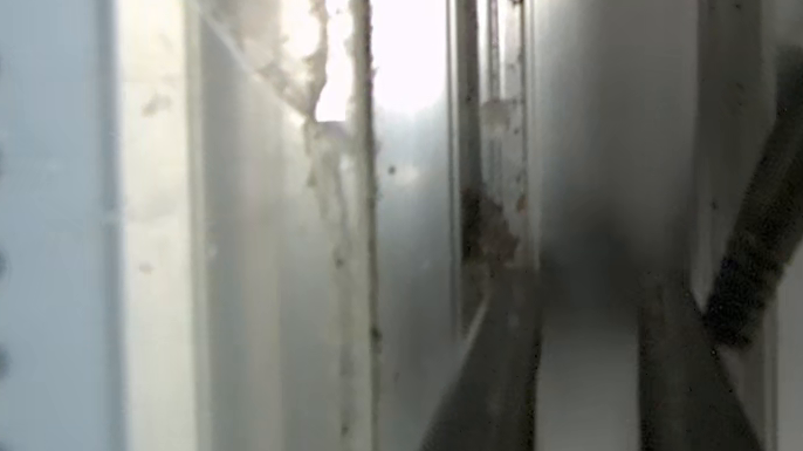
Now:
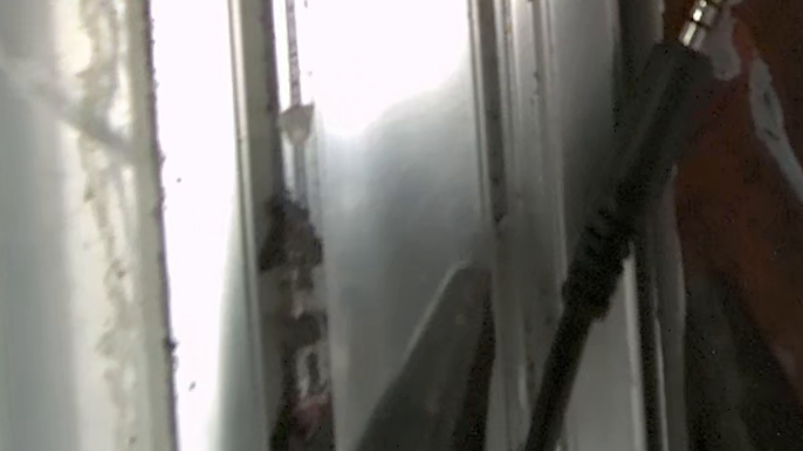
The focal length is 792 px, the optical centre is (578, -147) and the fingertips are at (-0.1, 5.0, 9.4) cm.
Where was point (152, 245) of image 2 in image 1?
[365, 236]
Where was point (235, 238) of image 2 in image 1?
[443, 232]
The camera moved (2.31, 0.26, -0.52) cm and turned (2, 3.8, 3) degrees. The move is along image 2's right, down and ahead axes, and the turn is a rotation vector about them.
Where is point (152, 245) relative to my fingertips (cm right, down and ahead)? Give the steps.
Match in image 1: (365, 236)
Lens distortion: small
Corrected for the turn = (365, 236) rotated by (-2, -3.8, -3) degrees = (325, 291)
Shift in x = 325 - 152 = 173 px
Pixels from centre = 325 - 578 = -253 px
Depth = (focal length * move right - pixels from centre * move ahead) / shift = (792 * 2.31 - (-253) * (-0.52)) / 173 = (1829.52 - 131.56) / 173 = 1697.96 / 173 = 9.8 cm
Right of the camera ~ -5.3 cm
Down from the camera ~ 4.6 cm
From the fingertips = (right, down, depth) - fingertips = (-5.3, 4.6, 9.8) - (-0.1, 5.0, 9.4) = (-5.2, -0.4, 0.4) cm
Between the fingers? no
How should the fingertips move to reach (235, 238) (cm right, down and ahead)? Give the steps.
Match in image 1: (443, 232)
Lens distortion: small
Corrected for the turn = (443, 232) rotated by (-2, -3.8, -3) degrees = (407, 280)
Shift in x = 407 - 235 = 172 px
Pixels from centre = 407 - 578 = -171 px
Depth = (focal length * move right - pixels from centre * move ahead) / shift = (792 * 2.31 - (-171) * (-0.52)) / 172 = (1829.52 - 88.92) / 172 = 1740.6 / 172 = 10.1 cm
Right of the camera ~ -4.4 cm
Down from the camera ~ 4.6 cm
From the fingertips = (right, down, depth) - fingertips = (-4.4, 4.6, 10.1) - (-0.1, 5.0, 9.4) = (-4.3, -0.4, 0.7) cm
Between the fingers? maybe
